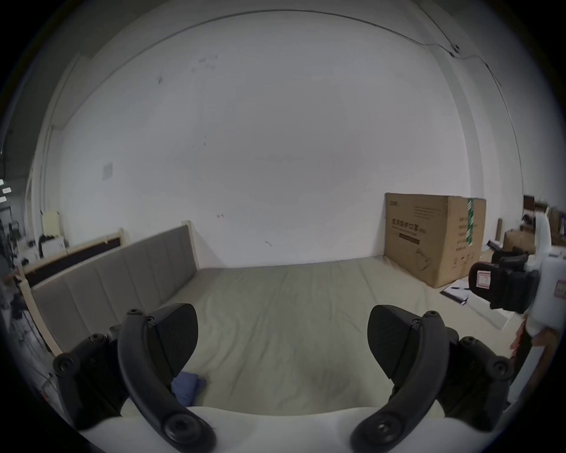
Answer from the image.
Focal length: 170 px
### How far away from the viewer does point x=194, y=166 sit? [cm] Tell me briefly.
About 108.2 cm.

### What distance is point x=382, y=95 from the camera at? [cm] Tell me briefly.
About 95.5 cm from the camera.

### How far from point x=278, y=106 is point x=194, y=166? [cm] Tell me briefly.
Close to 76.3 cm.

### What is the distance between the camera and point x=246, y=95? [cm] Tell me briefly.
I'd estimate 99.1 cm.

### Let me know the depth of point x=358, y=105. [cm] Tell me briefly.
The depth is 99.7 cm.

### From the camera, how far is point x=253, y=232? [cm] Tell me briefly.
Close to 118.0 cm.

### Camera-to-point x=278, y=106 range? [cm] Tell me briefly.
Roughly 101.6 cm from the viewpoint.

